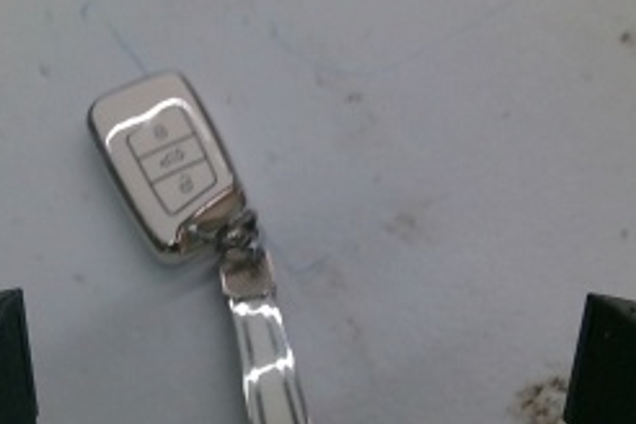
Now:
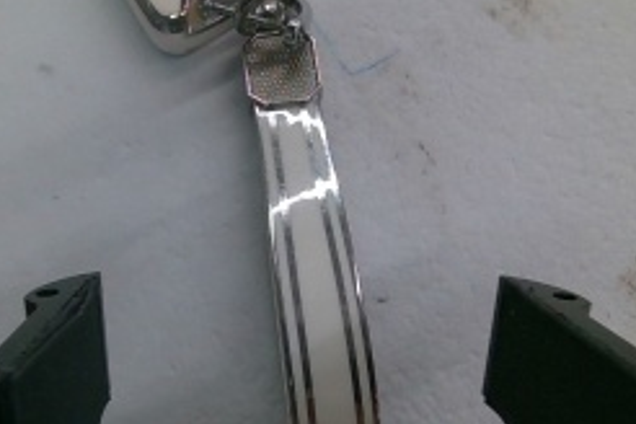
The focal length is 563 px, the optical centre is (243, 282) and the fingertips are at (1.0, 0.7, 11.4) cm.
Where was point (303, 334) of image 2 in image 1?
out of view
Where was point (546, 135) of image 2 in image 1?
[437, 309]
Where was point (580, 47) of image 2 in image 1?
[452, 249]
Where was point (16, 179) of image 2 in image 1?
[54, 358]
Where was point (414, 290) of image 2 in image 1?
out of view
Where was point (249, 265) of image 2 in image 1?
[229, 415]
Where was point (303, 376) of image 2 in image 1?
out of view
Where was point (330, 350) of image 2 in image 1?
out of view
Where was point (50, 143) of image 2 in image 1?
[80, 331]
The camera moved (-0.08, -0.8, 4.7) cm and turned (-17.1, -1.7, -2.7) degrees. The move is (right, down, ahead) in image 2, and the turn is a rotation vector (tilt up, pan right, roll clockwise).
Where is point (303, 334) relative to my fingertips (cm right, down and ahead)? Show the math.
Match in image 1: out of view, so can't triangulate
Depth ≈ 12.3 cm
Right of the camera = (x - centre x) × depth / focal length = (303 - 243) × 12.3 / 563 = 1.3 cm
Down from the camera = (y - centre y) × depth / focal length = (334 - 282) × 12.3 / 563 = 1.1 cm
From the fingertips = (right, down, depth) - fingertips = (1.3, 1.1, 12.3) - (1.0, 0.7, 11.4) = (0.3, 0.4, 0.9) cm
Would closing now pinch that exact spot? maybe
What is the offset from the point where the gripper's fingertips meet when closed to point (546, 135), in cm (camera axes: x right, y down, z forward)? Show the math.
Match in image 1: (437, 309)
Lens distortion: small
Without the rotation = (437, 309) rotated by (17.1, 1.7, 2.7) degrees = (464, 147)
Disparity in x = 464 - 546 = -82 px
Pixels from centre = 464 - 243 = 221 px
Depth = (focal length × move right - pixels from centre × move ahead) / disparity = (563 × (-0.08) - 221 × 4.7) / (-82) = (-45.04 - 1038.7) / (-82) = -1083.74 / (-82) = 13.2 cm
Right of the camera = (x - centre x) × depth / focal length = (546 - 243) × 13.2 / 563 = 7.1 cm
Down from the camera = (y - centre y) × depth / focal length = (135 - 282) × 13.2 / 563 = -3.4 cm
From the fingertips = (right, down, depth) - fingertips = (7.1, -3.4, 13.2) - (1.0, 0.7, 11.4) = (6.1, -4.1, 1.8) cm
Would closing now pinch that exact spot? no
